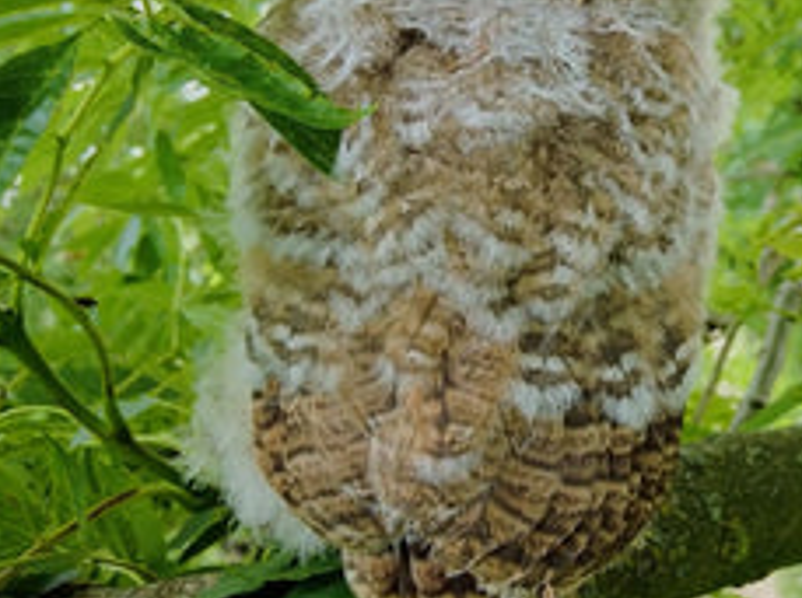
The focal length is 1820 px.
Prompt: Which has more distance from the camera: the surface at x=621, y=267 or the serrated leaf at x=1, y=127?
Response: surface at x=621, y=267

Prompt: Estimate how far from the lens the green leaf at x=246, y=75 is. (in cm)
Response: 47.2

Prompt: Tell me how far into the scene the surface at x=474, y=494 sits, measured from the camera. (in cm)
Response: 55.6

